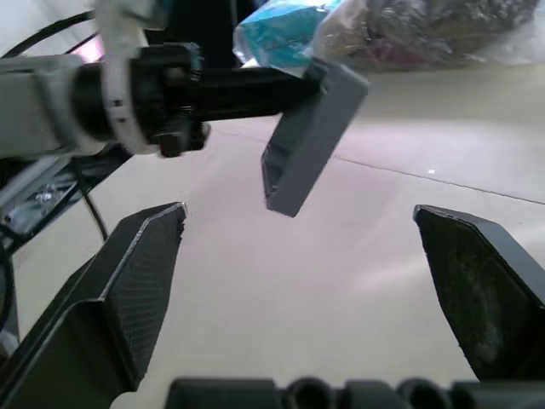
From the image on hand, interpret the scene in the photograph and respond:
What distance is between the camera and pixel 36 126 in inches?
7.24

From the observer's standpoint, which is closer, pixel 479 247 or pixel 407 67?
pixel 479 247

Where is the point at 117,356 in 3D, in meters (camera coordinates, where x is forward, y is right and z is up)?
(0.065, -0.031, -0.030)

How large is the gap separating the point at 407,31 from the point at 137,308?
1.347ft

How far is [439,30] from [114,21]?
0.33 m

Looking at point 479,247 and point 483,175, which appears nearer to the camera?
point 479,247

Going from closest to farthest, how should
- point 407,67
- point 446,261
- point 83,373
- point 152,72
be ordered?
1. point 83,373
2. point 446,261
3. point 152,72
4. point 407,67

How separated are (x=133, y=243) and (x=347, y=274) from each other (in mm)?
207

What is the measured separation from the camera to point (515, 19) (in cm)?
31.5

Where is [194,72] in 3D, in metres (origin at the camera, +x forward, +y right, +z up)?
(0.196, -0.046, 0.076)

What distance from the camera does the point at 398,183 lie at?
0.972 feet

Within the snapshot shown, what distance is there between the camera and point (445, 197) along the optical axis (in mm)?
262

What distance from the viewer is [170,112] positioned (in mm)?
201

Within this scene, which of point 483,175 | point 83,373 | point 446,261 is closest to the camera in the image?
point 83,373

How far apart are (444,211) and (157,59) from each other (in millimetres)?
171

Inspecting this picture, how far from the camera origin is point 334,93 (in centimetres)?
17.3

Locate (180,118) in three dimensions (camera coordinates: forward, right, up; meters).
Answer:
(0.203, -0.056, 0.051)

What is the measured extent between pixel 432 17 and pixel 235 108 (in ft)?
0.90

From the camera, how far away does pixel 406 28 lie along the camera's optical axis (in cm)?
36.8

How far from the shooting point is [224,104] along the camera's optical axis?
19.8 centimetres

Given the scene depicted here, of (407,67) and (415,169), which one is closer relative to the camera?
(415,169)

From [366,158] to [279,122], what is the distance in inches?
6.12

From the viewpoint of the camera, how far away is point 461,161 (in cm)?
28.0
